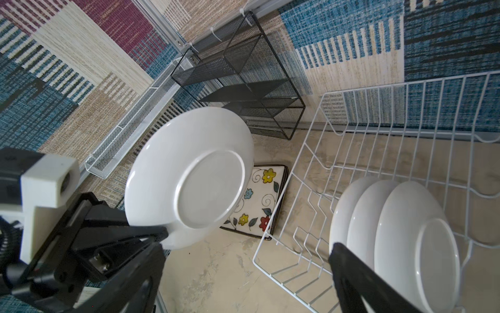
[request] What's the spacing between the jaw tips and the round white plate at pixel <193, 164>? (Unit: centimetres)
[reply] It's 13.4 cm.
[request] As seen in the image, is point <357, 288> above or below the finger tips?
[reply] Point <357, 288> appears below the finger tips in the image.
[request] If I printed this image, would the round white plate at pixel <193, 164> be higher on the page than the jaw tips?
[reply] Yes.
